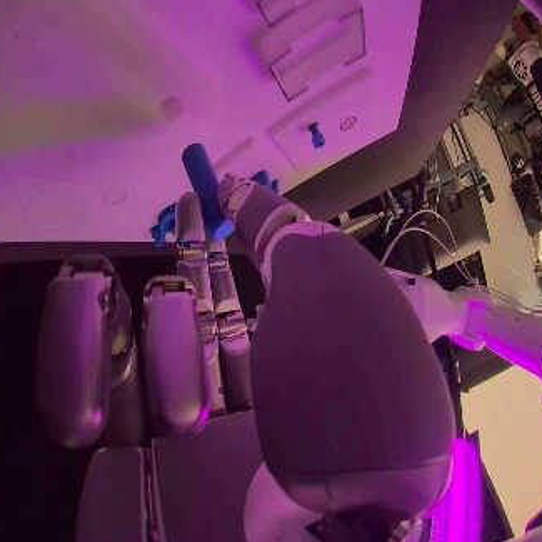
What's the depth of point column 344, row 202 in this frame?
58.3 centimetres.
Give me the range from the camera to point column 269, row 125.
Close to 20.0 centimetres.
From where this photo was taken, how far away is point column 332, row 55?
Roughly 12.7 centimetres.
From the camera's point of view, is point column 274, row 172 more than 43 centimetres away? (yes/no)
no
